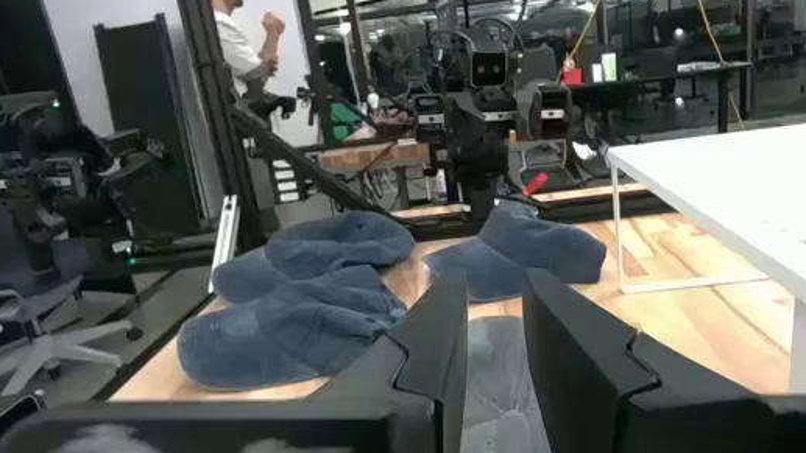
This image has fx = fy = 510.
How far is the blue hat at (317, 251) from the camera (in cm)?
66.0
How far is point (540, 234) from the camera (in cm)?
55.8
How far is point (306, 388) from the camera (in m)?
0.436
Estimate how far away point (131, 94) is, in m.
3.555
